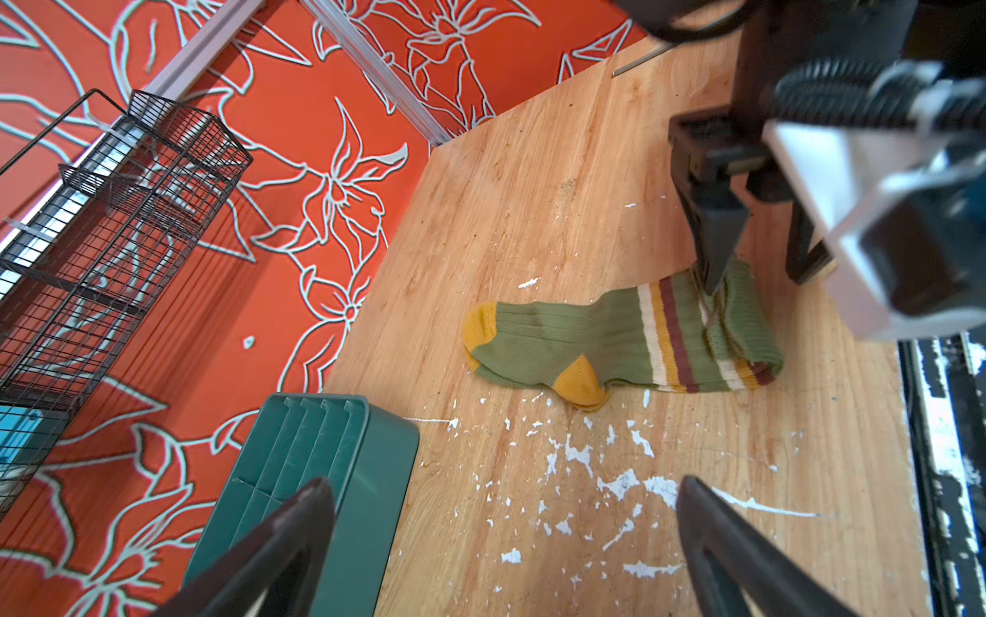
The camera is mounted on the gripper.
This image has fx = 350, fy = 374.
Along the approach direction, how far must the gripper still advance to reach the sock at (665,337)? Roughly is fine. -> 0.17 meters.
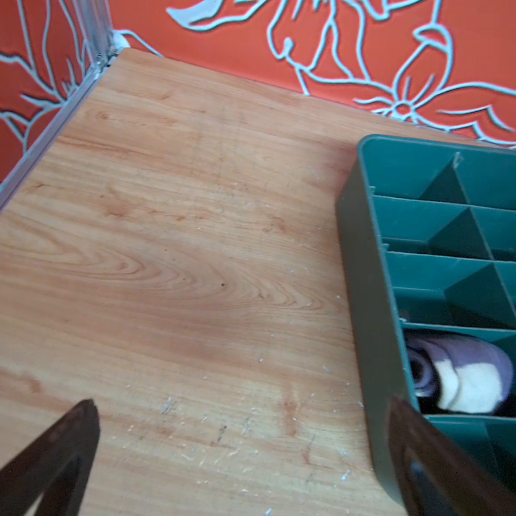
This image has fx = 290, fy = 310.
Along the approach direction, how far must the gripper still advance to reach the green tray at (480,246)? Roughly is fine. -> 0.19 meters.
